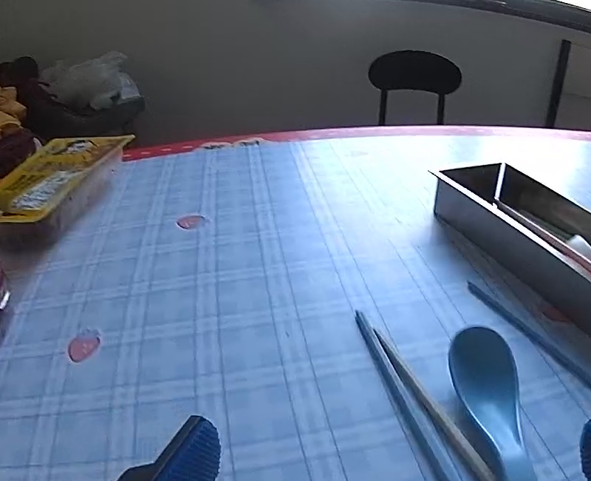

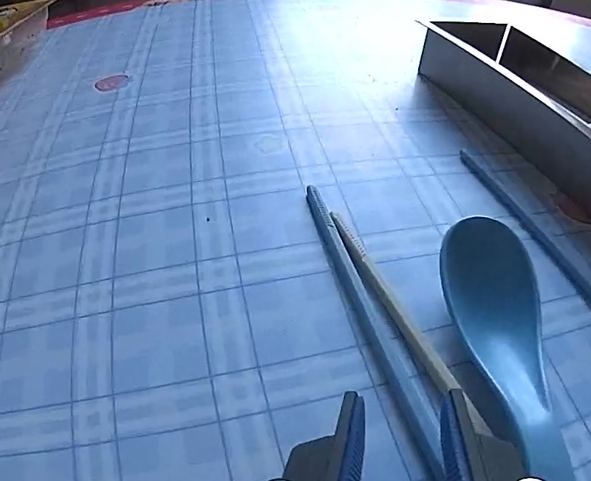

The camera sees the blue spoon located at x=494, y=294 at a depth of 15.1 centimeters.
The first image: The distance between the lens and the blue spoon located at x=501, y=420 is 19.2 centimeters.
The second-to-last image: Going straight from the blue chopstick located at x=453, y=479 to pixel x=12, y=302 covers 33.8 centimeters.
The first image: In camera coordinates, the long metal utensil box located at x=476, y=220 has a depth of 34.3 centimeters.
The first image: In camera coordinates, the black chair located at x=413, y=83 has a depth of 113.5 centimeters.
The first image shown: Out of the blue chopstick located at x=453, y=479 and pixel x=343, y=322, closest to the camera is the blue chopstick located at x=453, y=479.
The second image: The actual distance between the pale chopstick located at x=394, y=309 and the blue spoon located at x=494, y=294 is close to 3.7 centimeters.
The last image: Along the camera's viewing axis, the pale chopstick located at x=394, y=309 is 15.6 centimeters out.
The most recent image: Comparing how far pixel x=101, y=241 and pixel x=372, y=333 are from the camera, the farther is pixel x=101, y=241.
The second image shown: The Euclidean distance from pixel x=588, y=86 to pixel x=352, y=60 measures 16.9 centimeters.
